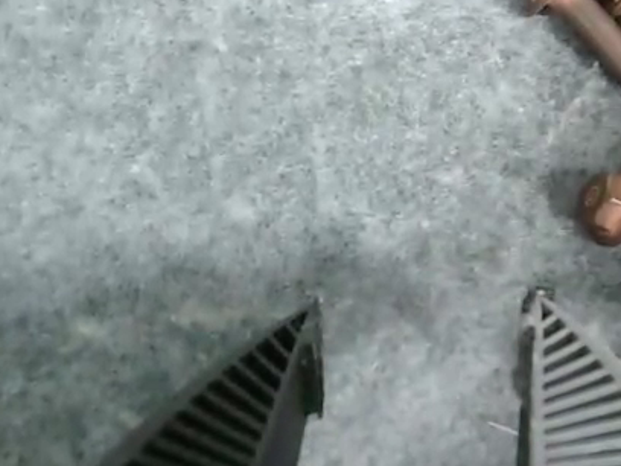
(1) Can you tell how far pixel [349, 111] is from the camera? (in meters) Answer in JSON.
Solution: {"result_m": 0.177}
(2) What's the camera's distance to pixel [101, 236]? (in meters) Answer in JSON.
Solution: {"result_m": 0.158}
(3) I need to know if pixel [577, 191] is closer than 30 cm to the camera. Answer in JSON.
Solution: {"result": true}
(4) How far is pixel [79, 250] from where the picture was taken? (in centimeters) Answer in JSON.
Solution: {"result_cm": 15.6}
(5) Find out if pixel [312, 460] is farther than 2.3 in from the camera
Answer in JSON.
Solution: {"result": true}
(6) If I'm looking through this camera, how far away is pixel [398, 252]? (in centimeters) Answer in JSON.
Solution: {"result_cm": 16.6}
